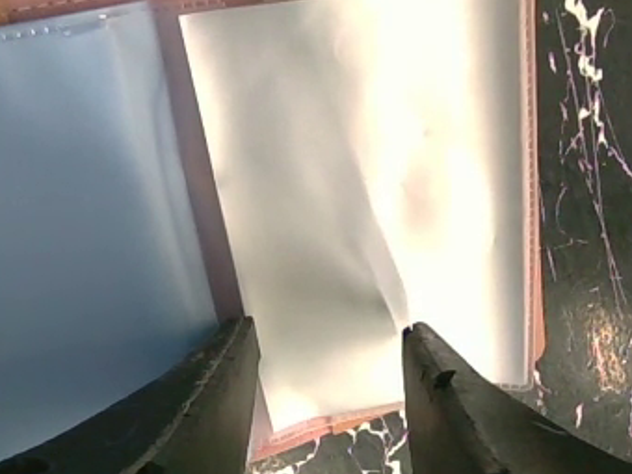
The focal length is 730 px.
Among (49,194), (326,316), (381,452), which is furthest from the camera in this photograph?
(381,452)

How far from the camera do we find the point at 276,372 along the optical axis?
0.497 ft

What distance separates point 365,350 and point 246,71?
64mm

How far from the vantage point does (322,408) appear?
159mm

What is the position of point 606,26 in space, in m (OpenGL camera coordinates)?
(0.078, 0.056, -0.192)

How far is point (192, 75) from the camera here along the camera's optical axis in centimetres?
12.7

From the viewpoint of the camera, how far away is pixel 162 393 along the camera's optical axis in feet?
0.33

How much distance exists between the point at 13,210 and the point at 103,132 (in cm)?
1.9

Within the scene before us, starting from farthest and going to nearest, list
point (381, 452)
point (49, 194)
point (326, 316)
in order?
point (381, 452), point (326, 316), point (49, 194)

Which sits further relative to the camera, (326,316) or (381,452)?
(381,452)

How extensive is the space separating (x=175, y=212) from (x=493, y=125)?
64mm

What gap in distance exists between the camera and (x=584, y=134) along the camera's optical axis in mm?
198

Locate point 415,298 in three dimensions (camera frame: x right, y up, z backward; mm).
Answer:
(21, -13, -153)

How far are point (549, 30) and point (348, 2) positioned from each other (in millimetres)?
79

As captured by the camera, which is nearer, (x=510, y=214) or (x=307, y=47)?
(x=307, y=47)

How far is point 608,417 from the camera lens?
241 millimetres

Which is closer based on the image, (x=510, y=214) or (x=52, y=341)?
(x=52, y=341)

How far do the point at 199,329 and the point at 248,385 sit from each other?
0.049ft

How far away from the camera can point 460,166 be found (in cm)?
14.4

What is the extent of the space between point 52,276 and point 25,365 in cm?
1.7

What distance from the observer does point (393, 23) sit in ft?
0.42

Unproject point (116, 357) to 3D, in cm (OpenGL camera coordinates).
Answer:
(-3.7, -2.2, -13.5)

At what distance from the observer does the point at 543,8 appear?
7.04 inches
